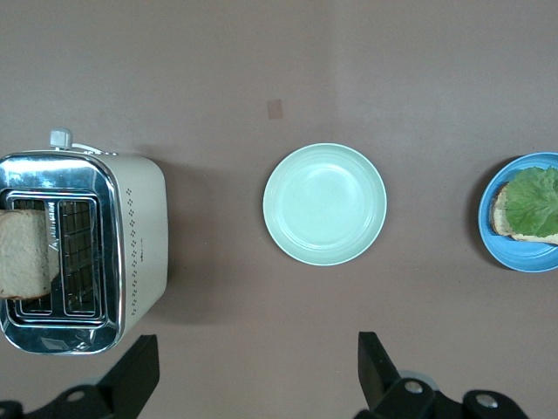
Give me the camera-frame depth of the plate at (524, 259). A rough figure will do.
The z-distance from the camera to the plate at (524, 259) is 568mm.

